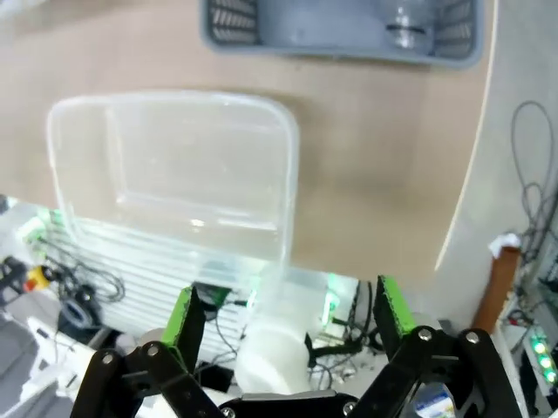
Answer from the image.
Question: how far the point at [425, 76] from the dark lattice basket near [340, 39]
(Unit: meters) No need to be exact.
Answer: About 0.10 m, straight-line.

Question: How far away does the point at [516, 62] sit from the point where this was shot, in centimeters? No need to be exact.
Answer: About 87 cm.

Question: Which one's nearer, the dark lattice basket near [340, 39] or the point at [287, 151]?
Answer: Going with the dark lattice basket near [340, 39].

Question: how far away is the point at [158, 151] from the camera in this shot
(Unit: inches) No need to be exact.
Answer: Roughly 16 in from the viewpoint.

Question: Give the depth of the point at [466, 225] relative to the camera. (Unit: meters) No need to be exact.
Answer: Looks like 1.23 m.

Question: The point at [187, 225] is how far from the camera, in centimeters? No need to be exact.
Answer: It's 46 cm away.

